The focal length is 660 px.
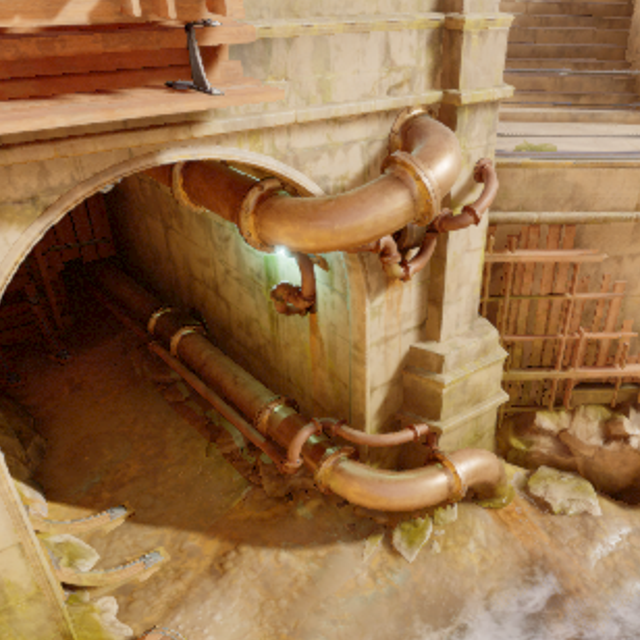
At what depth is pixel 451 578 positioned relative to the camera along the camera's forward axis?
835 cm

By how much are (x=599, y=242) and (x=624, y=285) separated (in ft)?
2.60

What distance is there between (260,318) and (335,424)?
2.44m

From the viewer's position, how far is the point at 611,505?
930 cm

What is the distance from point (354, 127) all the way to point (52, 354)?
29.1ft

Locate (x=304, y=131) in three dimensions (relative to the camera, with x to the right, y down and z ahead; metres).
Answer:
(-0.10, -1.70, 6.60)

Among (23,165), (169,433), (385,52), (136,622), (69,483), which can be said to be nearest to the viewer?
(23,165)

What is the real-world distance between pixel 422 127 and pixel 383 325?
2.32 m

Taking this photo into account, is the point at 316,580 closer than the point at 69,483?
Yes

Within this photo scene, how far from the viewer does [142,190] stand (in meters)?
12.7

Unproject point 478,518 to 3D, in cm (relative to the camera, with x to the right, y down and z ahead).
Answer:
(229, 286, 905)

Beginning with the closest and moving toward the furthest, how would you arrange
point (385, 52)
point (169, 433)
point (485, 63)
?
point (385, 52), point (485, 63), point (169, 433)

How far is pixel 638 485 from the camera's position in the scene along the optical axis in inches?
369

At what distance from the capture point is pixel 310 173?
22.3 ft

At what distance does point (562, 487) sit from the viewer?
937 centimetres

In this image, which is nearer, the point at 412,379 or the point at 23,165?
the point at 23,165

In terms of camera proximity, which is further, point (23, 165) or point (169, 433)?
point (169, 433)

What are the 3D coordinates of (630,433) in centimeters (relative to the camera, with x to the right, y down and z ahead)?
(470, 171, 939)

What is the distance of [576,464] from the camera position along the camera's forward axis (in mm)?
9615

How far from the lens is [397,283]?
8.05 meters

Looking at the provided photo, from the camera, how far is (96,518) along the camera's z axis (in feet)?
31.1

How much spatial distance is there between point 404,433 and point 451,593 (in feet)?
7.28

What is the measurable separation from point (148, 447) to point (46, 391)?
2.80 metres
